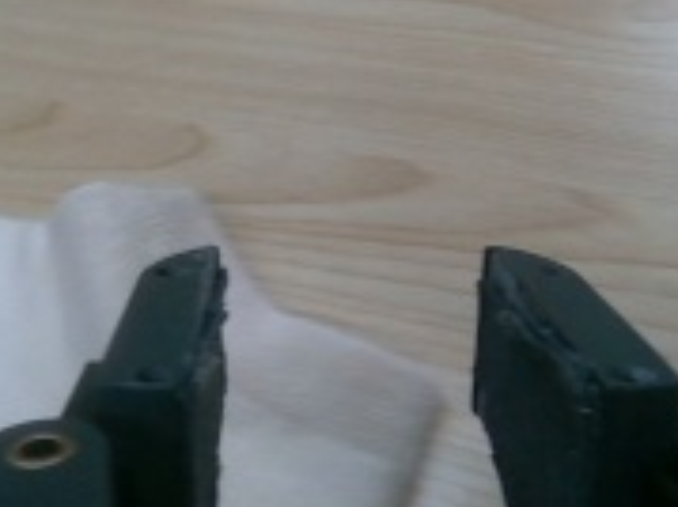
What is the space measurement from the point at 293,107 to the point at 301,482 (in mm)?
86

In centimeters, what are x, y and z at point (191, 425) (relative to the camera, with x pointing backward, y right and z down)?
(-7.5, -1.4, 1.6)

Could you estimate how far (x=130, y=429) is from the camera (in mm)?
72

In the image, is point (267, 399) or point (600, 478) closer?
point (600, 478)

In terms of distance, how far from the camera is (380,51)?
0.192 m

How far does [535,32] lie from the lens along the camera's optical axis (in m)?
0.188

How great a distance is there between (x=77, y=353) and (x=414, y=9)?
0.111 m

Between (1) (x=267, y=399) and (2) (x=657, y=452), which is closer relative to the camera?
(2) (x=657, y=452)

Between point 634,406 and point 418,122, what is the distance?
0.114m

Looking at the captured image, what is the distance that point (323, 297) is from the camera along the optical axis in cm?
15.9

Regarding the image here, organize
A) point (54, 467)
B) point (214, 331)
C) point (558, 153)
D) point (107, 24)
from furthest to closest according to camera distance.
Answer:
point (107, 24)
point (558, 153)
point (214, 331)
point (54, 467)

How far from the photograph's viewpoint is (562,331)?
0.269 feet

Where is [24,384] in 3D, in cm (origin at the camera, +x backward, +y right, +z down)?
(-15.7, -6.2, 2.6)

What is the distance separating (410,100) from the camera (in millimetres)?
182

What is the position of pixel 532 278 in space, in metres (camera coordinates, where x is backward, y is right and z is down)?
(-0.094, 0.021, 0.003)

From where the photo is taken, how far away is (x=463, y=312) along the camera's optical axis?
0.499ft

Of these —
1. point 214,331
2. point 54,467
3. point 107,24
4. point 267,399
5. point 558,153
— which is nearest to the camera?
point 54,467

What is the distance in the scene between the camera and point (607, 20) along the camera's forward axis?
7.34 inches

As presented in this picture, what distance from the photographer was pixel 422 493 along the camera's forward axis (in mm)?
135

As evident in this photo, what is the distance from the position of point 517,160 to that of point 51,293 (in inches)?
3.92

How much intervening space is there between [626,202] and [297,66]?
8.0 centimetres

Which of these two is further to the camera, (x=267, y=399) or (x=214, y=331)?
(x=267, y=399)
